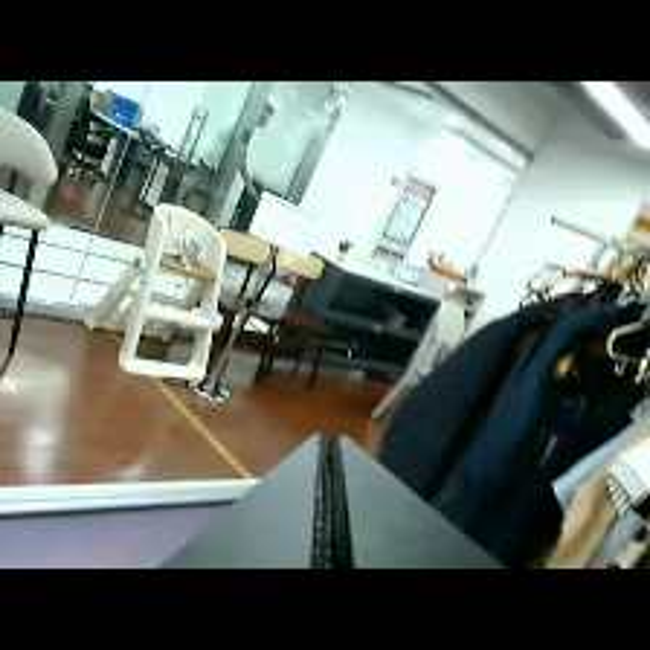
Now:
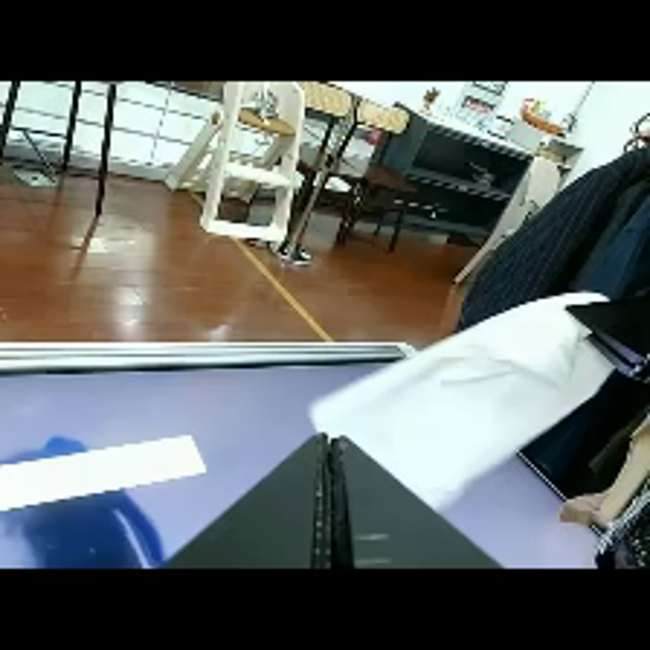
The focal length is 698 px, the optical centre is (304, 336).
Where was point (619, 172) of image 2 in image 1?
[517, 323]
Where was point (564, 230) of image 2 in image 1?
[471, 372]
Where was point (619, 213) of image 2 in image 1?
[520, 356]
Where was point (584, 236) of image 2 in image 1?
[490, 378]
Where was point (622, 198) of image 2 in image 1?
[521, 343]
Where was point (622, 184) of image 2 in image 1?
[520, 330]
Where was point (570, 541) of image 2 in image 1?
out of view
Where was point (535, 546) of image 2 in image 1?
out of view
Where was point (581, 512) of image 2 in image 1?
out of view
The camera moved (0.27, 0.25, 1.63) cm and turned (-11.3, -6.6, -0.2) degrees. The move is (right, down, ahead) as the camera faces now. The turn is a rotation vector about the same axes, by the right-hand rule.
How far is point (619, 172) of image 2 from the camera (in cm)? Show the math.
Same point in image 1: (517, 323)
Lens distortion: small
Corrected for the turn = (517, 323) rotated by (11.3, 6.6, 0.2) degrees = (615, 180)
Shift in y = 180 - 172 = 8 px, too small to triangulate
Depth ~ 115.1 cm
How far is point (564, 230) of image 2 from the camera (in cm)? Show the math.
Same point in image 1: (471, 372)
Lens distortion: small
Corrected for the turn = (471, 372) rotated by (11.3, 6.6, 0.2) degrees = (561, 233)
Shift in x = 561 - 564 = -3 px, too small to triangulate
Depth ~ 119.4 cm
